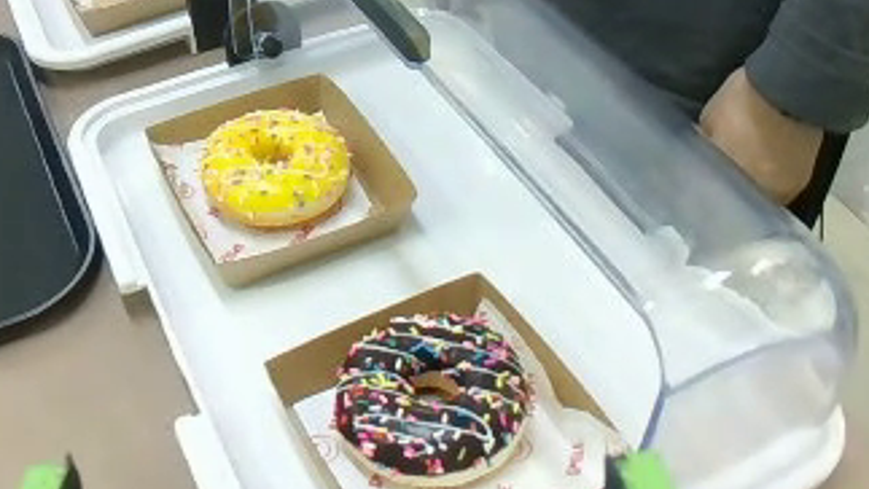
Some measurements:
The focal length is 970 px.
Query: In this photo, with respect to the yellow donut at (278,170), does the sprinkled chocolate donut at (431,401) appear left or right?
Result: Right
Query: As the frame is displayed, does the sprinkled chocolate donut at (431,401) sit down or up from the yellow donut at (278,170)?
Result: Down
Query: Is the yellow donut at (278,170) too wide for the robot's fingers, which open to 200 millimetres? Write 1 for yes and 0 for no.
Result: 0
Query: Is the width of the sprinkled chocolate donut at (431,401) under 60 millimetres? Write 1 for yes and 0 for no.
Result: 0
